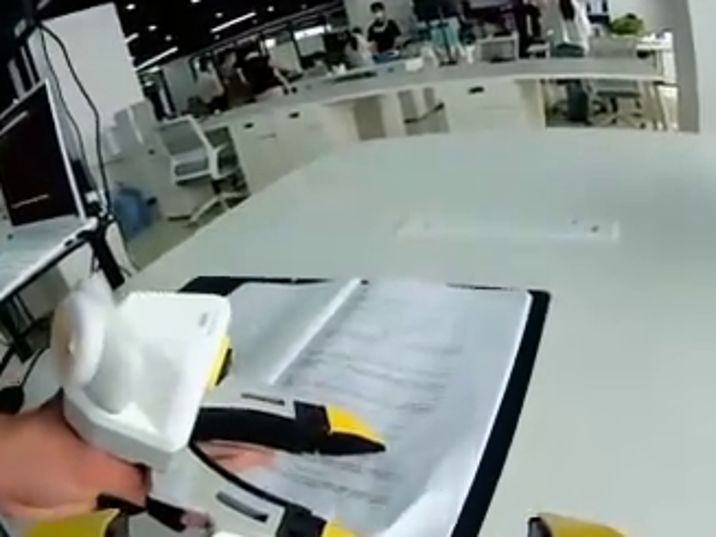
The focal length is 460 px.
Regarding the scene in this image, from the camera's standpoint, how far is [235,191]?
3.571 meters

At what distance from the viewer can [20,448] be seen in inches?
6.55

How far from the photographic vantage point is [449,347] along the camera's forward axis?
370 millimetres

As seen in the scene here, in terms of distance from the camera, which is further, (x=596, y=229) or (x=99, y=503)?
(x=596, y=229)

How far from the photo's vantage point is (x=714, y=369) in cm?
27.4

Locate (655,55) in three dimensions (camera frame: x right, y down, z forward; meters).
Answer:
(3.060, -2.255, 3.652)

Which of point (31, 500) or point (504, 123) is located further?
point (504, 123)

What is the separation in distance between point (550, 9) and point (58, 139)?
457.7 cm

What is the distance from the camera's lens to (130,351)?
15.8cm

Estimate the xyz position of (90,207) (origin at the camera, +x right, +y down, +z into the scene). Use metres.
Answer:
(-0.410, -0.106, 0.629)

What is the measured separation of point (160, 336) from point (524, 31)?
522.1cm

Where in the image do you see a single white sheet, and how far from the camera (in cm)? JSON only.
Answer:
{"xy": [421, 380], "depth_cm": 34.2}

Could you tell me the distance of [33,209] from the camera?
67.7 cm

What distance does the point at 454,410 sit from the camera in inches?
12.02

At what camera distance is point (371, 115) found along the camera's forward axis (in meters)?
3.246

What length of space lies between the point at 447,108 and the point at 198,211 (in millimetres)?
2156

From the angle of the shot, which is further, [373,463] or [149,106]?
[149,106]

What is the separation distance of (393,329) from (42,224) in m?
0.661
